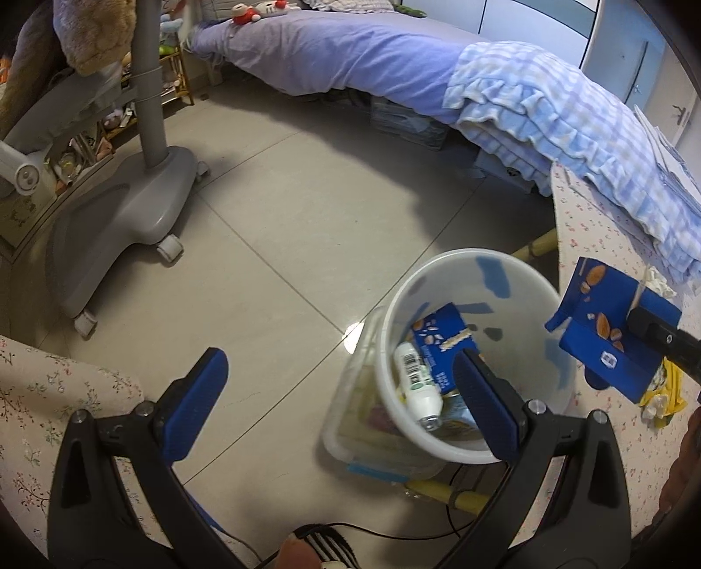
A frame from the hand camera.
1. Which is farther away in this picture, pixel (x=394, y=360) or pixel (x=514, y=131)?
pixel (x=514, y=131)
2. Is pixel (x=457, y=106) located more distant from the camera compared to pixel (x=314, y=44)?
no
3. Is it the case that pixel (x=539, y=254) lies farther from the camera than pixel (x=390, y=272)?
no
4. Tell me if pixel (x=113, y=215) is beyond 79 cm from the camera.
no
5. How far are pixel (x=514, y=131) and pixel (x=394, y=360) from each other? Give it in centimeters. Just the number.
44.4
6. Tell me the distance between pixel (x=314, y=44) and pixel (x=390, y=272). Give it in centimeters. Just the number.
70.8
